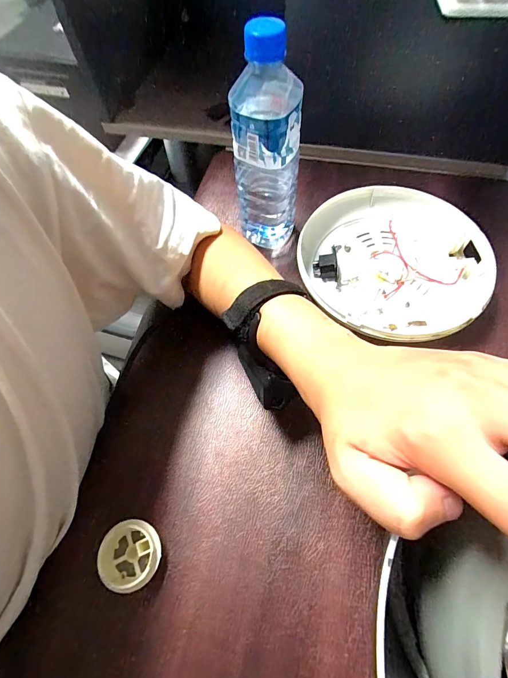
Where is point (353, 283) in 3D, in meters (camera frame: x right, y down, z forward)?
(0.113, -0.064, 0.396)

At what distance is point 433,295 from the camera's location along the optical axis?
1.262ft

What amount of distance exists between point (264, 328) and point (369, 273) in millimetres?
206

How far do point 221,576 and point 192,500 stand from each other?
0.061m

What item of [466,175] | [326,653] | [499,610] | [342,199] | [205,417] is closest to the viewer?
[499,610]

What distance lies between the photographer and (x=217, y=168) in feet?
1.774

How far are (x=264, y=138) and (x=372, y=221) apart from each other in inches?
7.42

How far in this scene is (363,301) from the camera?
39.1cm

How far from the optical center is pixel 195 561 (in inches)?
11.61

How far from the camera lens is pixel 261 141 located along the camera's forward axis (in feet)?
1.024

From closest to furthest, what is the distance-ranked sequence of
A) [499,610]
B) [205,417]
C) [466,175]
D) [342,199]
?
[499,610]
[205,417]
[342,199]
[466,175]

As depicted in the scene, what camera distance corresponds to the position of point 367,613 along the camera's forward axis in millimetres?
272

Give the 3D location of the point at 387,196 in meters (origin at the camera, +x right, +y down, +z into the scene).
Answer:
(0.165, -0.176, 0.429)

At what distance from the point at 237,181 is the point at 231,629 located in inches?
15.92

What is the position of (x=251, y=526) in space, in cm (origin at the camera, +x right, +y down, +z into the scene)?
(-0.2, 15.8, 30.4)

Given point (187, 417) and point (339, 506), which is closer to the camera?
point (339, 506)

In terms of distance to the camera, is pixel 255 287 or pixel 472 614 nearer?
pixel 472 614

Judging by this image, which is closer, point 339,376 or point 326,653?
point 339,376

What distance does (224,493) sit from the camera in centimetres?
31.6

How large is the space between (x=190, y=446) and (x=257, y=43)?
34.5cm

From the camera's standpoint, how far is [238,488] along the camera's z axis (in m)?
0.317

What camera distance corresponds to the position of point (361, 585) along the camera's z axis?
0.281 meters

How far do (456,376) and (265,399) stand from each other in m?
0.193
